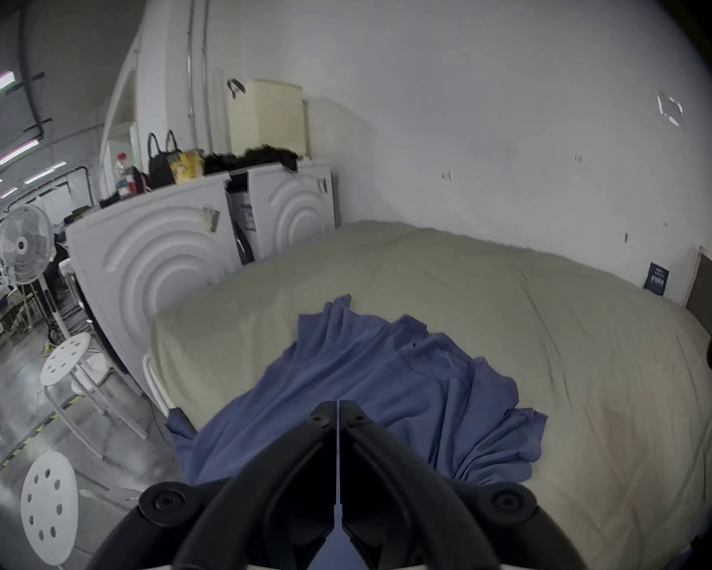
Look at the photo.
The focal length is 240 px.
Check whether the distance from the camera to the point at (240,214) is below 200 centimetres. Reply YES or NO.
YES.
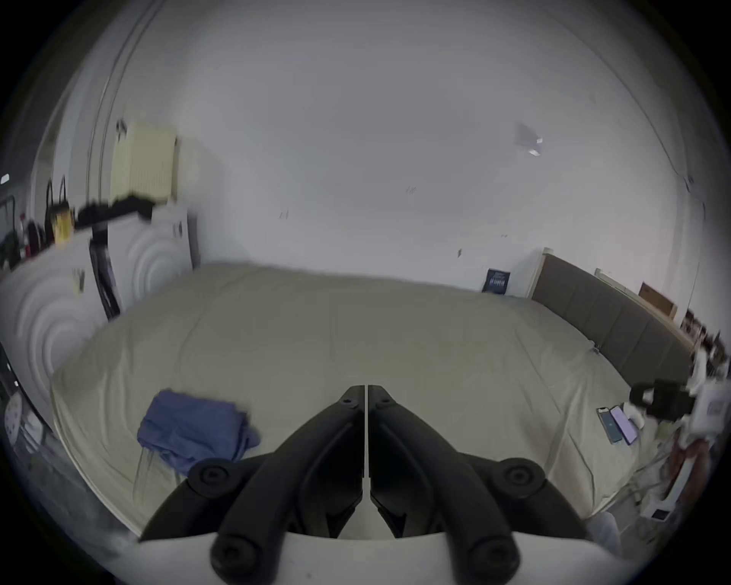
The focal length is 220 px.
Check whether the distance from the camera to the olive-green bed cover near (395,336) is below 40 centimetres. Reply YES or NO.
NO.
